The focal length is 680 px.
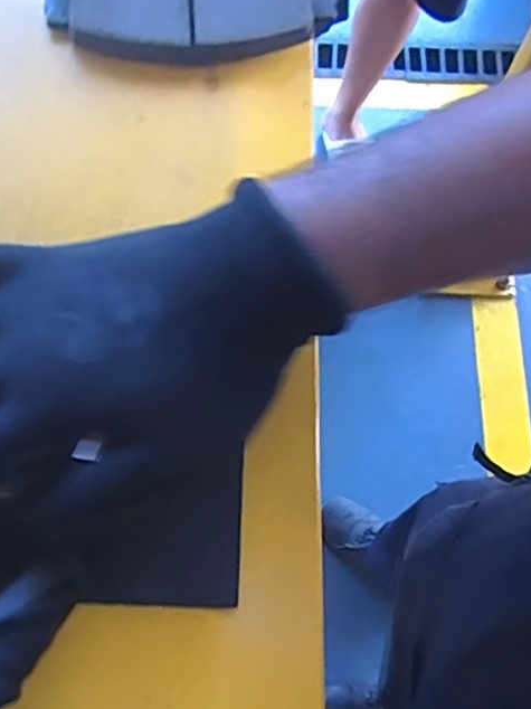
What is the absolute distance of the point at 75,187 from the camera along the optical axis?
0.316m

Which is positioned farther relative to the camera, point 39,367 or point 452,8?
point 452,8

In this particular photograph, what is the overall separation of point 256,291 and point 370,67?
1419mm

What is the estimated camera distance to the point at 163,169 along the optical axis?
0.321 m

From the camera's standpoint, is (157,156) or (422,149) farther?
(157,156)

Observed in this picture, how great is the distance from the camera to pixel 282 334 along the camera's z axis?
0.791ft

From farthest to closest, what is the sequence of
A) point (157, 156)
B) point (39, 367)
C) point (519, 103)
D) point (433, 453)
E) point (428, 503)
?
point (433, 453) → point (428, 503) → point (157, 156) → point (519, 103) → point (39, 367)

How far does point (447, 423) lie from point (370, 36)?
819 millimetres

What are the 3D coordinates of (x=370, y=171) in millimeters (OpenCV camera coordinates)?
(37, -64, 245)

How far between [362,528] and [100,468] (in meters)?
1.194

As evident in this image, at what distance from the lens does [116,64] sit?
342mm

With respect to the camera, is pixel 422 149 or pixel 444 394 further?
pixel 444 394

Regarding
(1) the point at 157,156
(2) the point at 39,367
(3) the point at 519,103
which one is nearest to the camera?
(2) the point at 39,367

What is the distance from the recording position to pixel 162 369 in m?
0.225

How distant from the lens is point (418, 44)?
1.929 meters

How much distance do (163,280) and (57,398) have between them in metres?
0.054

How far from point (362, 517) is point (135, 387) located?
3.970ft

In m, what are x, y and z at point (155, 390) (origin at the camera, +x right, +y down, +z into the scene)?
(-0.037, 0.012, 0.225)

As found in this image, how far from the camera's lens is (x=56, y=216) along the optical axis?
0.308 m

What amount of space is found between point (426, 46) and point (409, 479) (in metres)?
1.199

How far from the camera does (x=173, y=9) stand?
339 mm

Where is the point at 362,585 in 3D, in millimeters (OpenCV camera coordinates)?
(186, 445, 1297)

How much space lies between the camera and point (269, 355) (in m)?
0.242
